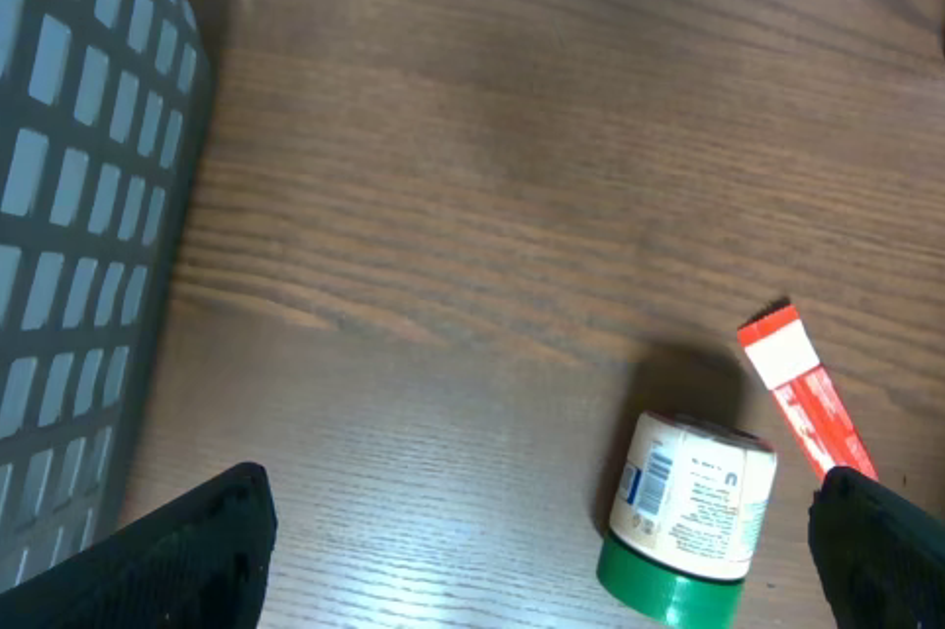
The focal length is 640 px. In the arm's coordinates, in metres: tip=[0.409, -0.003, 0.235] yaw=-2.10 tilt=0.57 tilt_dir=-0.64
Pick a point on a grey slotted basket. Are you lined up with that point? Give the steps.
Grey slotted basket: pixel (59, 69)
Spot straight below the gripper: (503, 390)
Gap right in the image: about -0.146 m
Gap up in the image: about 0.109 m
Image right, in the arm's axes = (cos(yaw), sin(yaw)) = (cos(-2.10), sin(-2.10)) = (-0.505, -0.863)
Image up, in the arm's axes = (-sin(yaw), cos(yaw)) = (0.863, -0.505)
Move = gap right * image right + gap up * image up = -0.146 * (-0.505, -0.863) + 0.109 * (0.863, -0.505) = (0.168, 0.071) m
New position = tip + move = (0.409, -0.003) + (0.168, 0.071) = (0.577, 0.068) m
Length of the move = sqrt(0.168^2 + 0.071^2) = 0.182 m
Lined up (within 0.02 m)? 0.182 >= 0.02, so no
